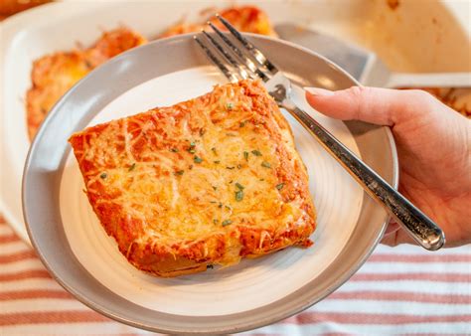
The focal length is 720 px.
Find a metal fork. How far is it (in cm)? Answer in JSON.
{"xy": [281, 94], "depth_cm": 41.9}
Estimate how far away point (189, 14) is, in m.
0.596
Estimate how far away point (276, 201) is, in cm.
36.7
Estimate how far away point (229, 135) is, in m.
0.388
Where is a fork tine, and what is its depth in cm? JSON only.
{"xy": [248, 46], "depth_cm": 43.5}
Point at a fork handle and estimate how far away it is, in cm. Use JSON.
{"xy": [376, 185], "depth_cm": 37.6}
